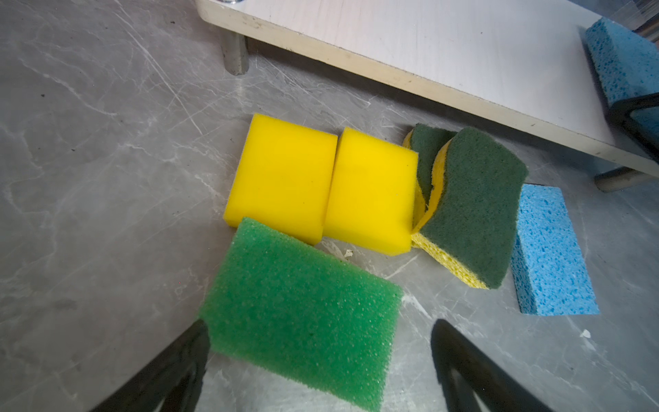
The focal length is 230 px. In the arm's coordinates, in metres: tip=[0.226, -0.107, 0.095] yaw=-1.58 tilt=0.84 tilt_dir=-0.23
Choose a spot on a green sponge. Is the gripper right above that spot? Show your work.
Green sponge: pixel (296, 312)
Where the gripper would land: (301, 323)
Gap right in the image: about -0.003 m
Gap up in the image: about 0.005 m
Image right, in the arm's axes = (cos(yaw), sin(yaw)) = (cos(-1.58), sin(-1.58)) = (-0.009, -1.000)
Image up, in the arm's axes = (-sin(yaw), cos(yaw)) = (1.000, -0.009)
Move = gap right * image right + gap up * image up = -0.003 * (-0.009, -1.000) + 0.005 * (1.000, -0.009) = (0.005, 0.003) m
Target = tip + move = (0.226, -0.107) + (0.005, 0.003) = (0.231, -0.104) m
Length of the move = sqrt(0.005^2 + 0.003^2) = 0.006 m
Lined up (within 0.02 m)? 0.006 < 0.02, so yes
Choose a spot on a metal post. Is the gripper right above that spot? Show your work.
Metal post: pixel (232, 40)
Where the gripper would land: (301, 323)
Gap right in the image: about -0.062 m
Gap up in the image: about 0.201 m
Image right, in the arm's axes = (cos(yaw), sin(yaw)) = (cos(-1.58), sin(-1.58)) = (-0.009, -1.000)
Image up, in the arm's axes = (-sin(yaw), cos(yaw)) = (1.000, -0.009)
Move = gap right * image right + gap up * image up = -0.062 * (-0.009, -1.000) + 0.201 * (1.000, -0.009) = (0.202, 0.060) m
Target = tip + move = (0.226, -0.107) + (0.202, 0.060) = (0.428, -0.047) m
Length of the move = sqrt(0.202^2 + 0.060^2) = 0.211 m
Lined up (within 0.02 m)? 0.211 >= 0.02, so no
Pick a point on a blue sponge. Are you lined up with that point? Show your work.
Blue sponge: pixel (550, 275)
Where the gripper would land: (301, 323)
Gap right in the image: about 0.244 m
Gap up in the image: about 0.027 m
Image right, in the arm's axes = (cos(yaw), sin(yaw)) = (cos(-1.58), sin(-1.58)) = (-0.009, -1.000)
Image up, in the arm's axes = (-sin(yaw), cos(yaw)) = (1.000, -0.009)
Move = gap right * image right + gap up * image up = 0.244 * (-0.009, -1.000) + 0.027 * (1.000, -0.009) = (0.025, -0.244) m
Target = tip + move = (0.226, -0.107) + (0.025, -0.244) = (0.251, -0.351) m
Length of the move = sqrt(0.025^2 + (-0.244)^2) = 0.245 m
Lined up (within 0.02 m)? 0.245 >= 0.02, so no
